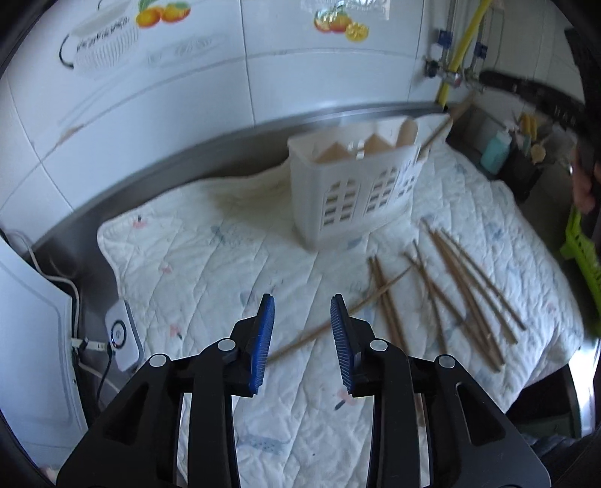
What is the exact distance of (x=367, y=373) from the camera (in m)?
0.068

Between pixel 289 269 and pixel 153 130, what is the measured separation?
0.876 feet

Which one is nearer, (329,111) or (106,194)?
(106,194)

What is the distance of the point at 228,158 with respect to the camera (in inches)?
12.06

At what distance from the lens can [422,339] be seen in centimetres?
23.9

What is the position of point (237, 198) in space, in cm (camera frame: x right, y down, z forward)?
(-10.4, -7.0, 35.3)

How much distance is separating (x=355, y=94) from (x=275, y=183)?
0.702 feet

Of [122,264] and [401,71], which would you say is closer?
[122,264]

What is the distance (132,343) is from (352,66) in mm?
518

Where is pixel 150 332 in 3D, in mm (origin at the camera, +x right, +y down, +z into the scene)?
(-200, 119, 240)

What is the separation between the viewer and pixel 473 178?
0.413 metres

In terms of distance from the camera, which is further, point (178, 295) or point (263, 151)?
point (263, 151)

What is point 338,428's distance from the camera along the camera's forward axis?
7.30 inches

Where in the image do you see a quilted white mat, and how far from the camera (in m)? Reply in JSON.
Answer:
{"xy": [210, 270], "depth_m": 0.296}

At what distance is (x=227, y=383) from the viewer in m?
0.062

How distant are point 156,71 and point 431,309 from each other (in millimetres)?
459

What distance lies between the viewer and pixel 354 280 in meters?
0.288

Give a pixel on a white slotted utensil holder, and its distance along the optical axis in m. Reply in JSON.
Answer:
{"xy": [353, 188], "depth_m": 0.240}

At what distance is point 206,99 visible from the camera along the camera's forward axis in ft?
0.800
